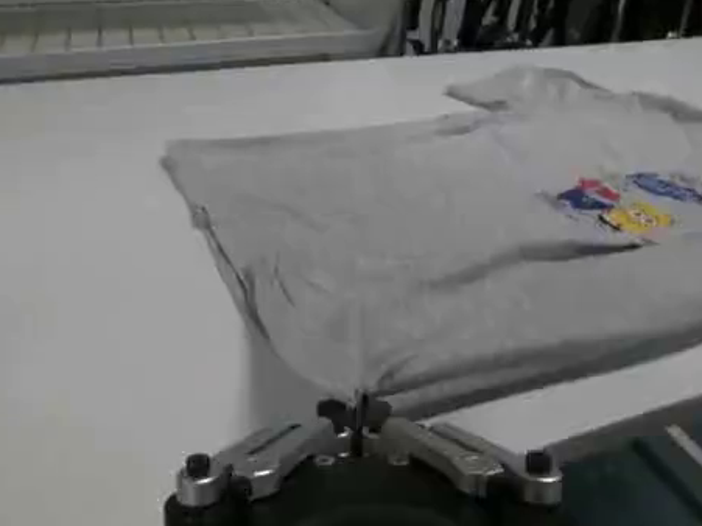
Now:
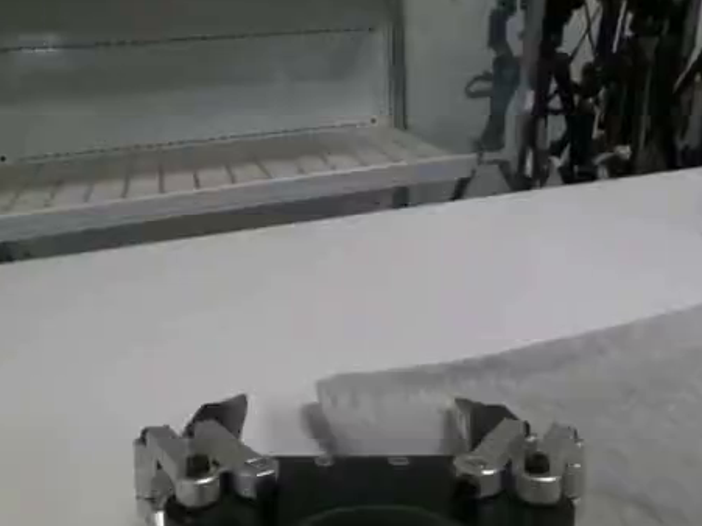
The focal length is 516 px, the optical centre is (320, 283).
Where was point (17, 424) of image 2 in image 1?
[12, 161]
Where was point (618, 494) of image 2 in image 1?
[299, 190]
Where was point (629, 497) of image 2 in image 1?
[303, 190]
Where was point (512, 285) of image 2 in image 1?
[314, 113]
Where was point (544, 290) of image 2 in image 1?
[330, 116]
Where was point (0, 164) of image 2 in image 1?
out of view
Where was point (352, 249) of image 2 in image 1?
[225, 89]
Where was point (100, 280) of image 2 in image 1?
[52, 99]
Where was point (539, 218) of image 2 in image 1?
[361, 77]
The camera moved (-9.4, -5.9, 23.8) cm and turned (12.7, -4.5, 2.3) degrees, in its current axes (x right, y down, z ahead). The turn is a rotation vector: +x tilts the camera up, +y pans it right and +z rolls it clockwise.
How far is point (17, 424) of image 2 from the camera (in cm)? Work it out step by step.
Match in image 1: (12, 161)
Lens distortion: small
With the camera's turn undone = (12, 161) rotated by (-12.7, 4.5, -2.3) degrees = (69, 291)
Parallax in y = 291 - 424 = -133 px
Pixels from centre = 291 - 283 = 8 px
Depth = (focal length * move down - pixels from centre * move ahead) / parallax = (516 * (-5.9) - 8 * 23.8) / (-133) = (-3044.4 - 190.4) / (-133) = -3234.8 / (-133) = 24.3 cm
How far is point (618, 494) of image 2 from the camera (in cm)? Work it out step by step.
Match in image 1: (299, 190)
Lens distortion: small
With the camera's turn undone = (299, 190) rotated by (-12.7, 4.5, -2.3) degrees = (338, 306)
Parallax in x = 338 - 618 = -280 px
Pixels from centre = 338 - 320 = 18 px
Depth = (focal length * move right - pixels from centre * move ahead) / parallax = (516 * (-9.4) - 18 * 23.8) / (-280) = (-4850.4 - 428.4) / (-280) = -5278.8 / (-280) = 18.9 cm
